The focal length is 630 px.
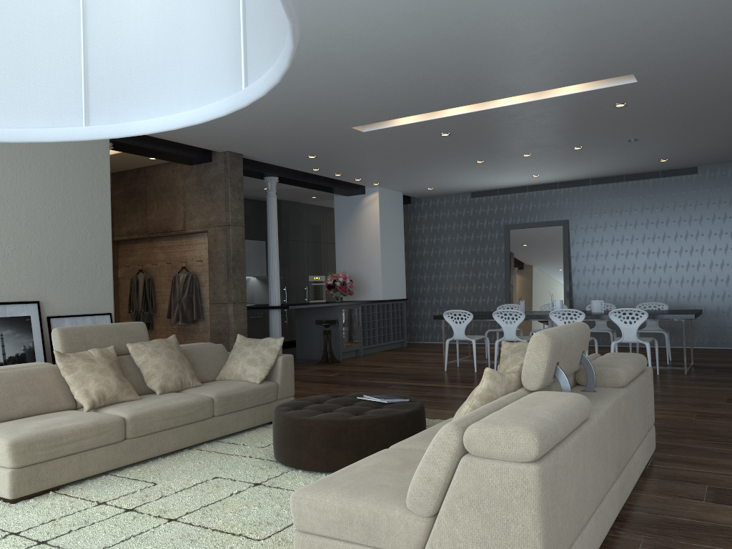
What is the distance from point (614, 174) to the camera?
36.0 feet

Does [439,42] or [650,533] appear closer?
[650,533]

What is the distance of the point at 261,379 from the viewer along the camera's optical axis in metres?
5.36

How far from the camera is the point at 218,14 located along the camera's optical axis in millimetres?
734

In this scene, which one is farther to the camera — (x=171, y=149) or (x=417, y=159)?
(x=417, y=159)

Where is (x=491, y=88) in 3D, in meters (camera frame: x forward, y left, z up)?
(5.97, -1.18, 1.75)

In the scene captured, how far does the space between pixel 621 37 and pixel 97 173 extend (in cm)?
509

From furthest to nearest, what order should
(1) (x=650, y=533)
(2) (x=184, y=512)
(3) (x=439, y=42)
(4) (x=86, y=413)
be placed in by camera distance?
1. (3) (x=439, y=42)
2. (4) (x=86, y=413)
3. (2) (x=184, y=512)
4. (1) (x=650, y=533)

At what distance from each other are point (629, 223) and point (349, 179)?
491cm

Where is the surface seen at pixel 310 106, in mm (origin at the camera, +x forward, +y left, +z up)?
(6367, 556, 1684)

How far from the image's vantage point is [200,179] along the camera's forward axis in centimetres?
848

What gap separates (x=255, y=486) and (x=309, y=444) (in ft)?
1.35

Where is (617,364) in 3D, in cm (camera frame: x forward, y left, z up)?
(345, -137, -49)

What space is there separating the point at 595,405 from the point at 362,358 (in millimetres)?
7738

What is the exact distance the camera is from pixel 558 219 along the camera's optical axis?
458 inches

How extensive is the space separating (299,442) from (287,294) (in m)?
8.89

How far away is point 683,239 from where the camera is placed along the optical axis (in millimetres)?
10561

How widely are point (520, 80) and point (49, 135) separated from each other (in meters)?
5.48

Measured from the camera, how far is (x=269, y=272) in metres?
9.62

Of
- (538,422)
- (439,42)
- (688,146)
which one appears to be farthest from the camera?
(688,146)

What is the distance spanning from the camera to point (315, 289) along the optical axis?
13.6 meters

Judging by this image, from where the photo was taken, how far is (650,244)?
35.5 ft

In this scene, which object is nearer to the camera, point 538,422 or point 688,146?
point 538,422
